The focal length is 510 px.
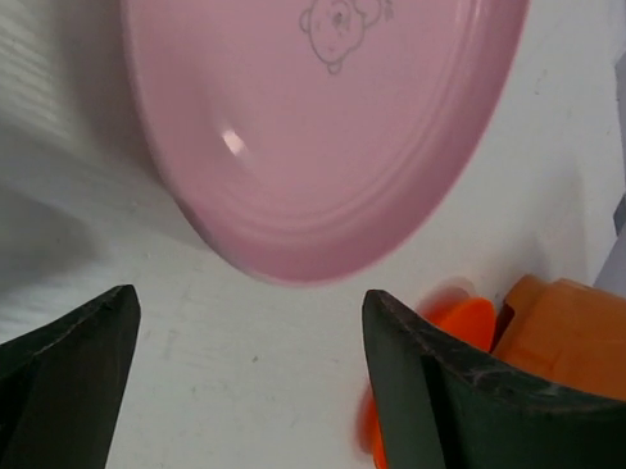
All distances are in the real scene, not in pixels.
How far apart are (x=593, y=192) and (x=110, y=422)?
1.855ft

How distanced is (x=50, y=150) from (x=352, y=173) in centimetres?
13.6

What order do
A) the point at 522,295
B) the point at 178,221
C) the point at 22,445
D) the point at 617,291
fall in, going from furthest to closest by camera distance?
the point at 617,291
the point at 522,295
the point at 178,221
the point at 22,445

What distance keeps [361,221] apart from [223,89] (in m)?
0.107

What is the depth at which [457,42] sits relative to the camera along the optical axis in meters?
0.256

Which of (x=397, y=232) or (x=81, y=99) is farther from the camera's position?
(x=397, y=232)

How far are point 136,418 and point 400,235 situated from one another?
14.3cm

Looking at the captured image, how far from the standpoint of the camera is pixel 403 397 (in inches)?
4.08

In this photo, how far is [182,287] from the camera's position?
0.182m

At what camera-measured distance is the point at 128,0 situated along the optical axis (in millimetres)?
129

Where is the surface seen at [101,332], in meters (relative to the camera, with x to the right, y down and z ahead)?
(-0.049, 0.023, 0.113)

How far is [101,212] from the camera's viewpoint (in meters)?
0.147

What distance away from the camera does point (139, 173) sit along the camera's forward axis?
152 millimetres

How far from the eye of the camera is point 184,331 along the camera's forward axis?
0.190 metres

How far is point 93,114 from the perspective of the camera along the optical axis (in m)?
0.134

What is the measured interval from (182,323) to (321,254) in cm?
6.7

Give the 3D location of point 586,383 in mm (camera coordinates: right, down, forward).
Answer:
(212, 116, 406)

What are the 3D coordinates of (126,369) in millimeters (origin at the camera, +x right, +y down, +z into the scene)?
(-51, 37, 133)

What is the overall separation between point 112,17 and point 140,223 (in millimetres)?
62

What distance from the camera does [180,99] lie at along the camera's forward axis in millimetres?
153

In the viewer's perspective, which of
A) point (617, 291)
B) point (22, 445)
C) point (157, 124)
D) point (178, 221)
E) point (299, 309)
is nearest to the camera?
point (22, 445)

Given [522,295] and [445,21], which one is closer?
[445,21]

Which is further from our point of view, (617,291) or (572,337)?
(617,291)
